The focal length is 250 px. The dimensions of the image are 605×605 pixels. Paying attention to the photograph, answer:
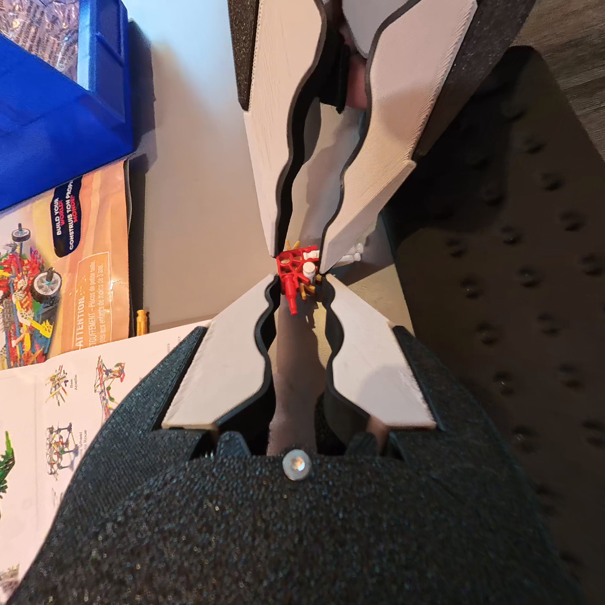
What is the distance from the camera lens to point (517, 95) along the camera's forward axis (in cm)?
13.3

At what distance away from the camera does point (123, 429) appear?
0.201ft

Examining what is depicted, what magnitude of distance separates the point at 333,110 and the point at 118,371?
0.232 meters

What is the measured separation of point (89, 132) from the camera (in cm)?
19.8

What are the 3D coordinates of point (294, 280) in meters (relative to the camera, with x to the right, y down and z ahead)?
(-0.004, -0.011, 0.133)

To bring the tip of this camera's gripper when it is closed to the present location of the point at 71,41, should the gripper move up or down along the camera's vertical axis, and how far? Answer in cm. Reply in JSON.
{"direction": "up", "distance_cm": 19.4}

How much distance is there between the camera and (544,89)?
0.130 metres

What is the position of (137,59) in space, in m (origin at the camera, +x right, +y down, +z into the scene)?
(-0.165, -0.242, 0.253)

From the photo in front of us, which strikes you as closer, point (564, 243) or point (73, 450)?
point (564, 243)

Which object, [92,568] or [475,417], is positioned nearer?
[92,568]

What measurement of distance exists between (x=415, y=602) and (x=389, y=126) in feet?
0.393

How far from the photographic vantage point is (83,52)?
0.184m

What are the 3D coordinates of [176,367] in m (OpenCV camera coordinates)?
(-0.038, 0.020, 0.077)

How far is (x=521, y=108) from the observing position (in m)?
0.131

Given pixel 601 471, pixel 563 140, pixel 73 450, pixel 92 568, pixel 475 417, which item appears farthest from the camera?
pixel 73 450

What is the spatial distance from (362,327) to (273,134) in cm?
8.6

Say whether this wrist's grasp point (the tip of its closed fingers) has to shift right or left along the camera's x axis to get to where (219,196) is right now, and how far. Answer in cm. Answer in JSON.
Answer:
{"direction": "left", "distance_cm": 6.3}

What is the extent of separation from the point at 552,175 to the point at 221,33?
28.8cm

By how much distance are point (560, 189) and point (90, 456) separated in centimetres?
20.0

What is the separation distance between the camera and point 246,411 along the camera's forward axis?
6.6cm

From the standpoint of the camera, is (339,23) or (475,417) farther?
(339,23)

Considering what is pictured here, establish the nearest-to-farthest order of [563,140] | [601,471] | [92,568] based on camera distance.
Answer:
[92,568] → [601,471] → [563,140]

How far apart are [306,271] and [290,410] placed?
8.2 centimetres

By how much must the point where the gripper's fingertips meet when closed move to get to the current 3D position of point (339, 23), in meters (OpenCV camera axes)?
(0.015, -0.099, -0.048)

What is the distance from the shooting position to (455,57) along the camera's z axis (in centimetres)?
7.8

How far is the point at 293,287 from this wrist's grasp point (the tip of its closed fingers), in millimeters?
21

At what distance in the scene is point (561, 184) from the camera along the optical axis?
0.391 ft
